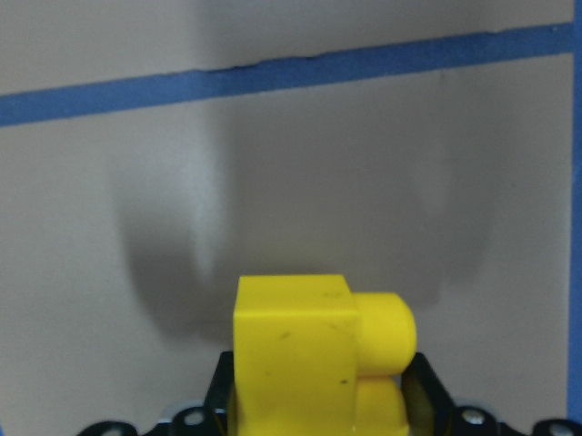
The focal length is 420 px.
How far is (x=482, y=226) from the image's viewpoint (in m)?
0.161

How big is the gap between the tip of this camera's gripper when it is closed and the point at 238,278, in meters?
0.048

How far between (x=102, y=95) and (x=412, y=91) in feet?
0.355

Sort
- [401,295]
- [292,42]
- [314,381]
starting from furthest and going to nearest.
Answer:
[401,295], [292,42], [314,381]

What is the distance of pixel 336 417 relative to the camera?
127 mm

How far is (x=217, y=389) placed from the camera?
126 millimetres

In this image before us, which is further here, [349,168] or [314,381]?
[349,168]

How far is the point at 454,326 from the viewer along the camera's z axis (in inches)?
6.66

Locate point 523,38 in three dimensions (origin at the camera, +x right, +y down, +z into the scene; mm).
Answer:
(81, -64, 148)

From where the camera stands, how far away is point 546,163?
0.516 feet

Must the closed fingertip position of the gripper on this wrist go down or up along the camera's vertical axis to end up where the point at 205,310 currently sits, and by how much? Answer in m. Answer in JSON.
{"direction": "up", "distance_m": 0.022}

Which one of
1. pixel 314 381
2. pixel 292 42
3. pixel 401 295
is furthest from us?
pixel 401 295

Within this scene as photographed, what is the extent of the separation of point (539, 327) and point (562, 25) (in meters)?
0.115

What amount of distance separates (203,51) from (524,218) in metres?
0.133

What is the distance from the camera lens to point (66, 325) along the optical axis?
0.531 ft

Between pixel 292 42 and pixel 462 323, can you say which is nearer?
pixel 292 42

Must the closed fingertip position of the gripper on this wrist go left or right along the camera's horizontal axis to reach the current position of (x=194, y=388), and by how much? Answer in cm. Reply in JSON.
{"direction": "left", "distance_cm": 5.2}

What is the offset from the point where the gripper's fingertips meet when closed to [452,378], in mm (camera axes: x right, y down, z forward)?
(53, 8, 14)

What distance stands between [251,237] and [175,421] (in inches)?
2.73

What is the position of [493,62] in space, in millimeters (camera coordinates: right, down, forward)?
(71, -56, 149)

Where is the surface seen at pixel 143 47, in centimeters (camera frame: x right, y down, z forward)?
(-5.1, -5.8, 14.2)

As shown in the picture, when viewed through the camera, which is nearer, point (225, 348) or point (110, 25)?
point (110, 25)

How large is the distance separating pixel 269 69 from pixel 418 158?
62mm

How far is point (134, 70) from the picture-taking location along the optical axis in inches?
5.66

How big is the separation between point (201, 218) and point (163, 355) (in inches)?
2.27

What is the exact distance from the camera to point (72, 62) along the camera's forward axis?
0.142 metres

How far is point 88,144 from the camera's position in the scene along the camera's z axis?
14.8cm
